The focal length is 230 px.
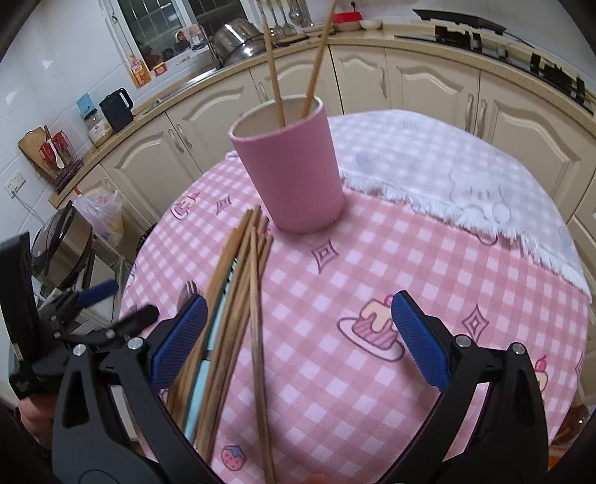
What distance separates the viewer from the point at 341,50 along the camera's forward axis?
2.764ft

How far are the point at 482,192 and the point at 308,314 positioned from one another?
22.0 cm

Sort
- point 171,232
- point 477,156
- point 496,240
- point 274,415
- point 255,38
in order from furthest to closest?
1. point 255,38
2. point 171,232
3. point 477,156
4. point 496,240
5. point 274,415

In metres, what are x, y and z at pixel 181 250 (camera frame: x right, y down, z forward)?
(-0.147, 0.026, 0.258)

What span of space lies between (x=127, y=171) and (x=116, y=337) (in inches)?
44.55

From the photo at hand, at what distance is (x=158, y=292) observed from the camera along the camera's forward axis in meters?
0.225

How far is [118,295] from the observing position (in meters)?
0.751

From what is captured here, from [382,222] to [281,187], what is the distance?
0.328 ft

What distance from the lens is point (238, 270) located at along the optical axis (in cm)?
21.0

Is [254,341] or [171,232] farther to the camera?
[171,232]

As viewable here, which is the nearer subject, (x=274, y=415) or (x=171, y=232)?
(x=274, y=415)

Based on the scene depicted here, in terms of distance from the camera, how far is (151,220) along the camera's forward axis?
1.112m

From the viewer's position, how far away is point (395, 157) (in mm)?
260

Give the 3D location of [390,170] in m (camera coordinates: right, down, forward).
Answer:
(0.105, -0.069, 0.248)

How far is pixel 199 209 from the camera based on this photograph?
0.300 meters

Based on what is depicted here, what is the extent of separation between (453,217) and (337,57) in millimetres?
1114

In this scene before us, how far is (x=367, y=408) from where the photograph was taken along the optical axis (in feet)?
0.377
